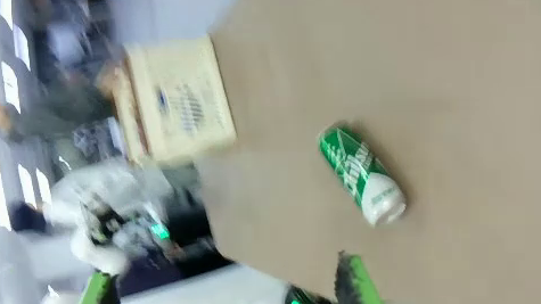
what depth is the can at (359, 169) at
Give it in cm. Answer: It's roughly 46.3 cm from the lens.
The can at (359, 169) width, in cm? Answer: 5.1 cm
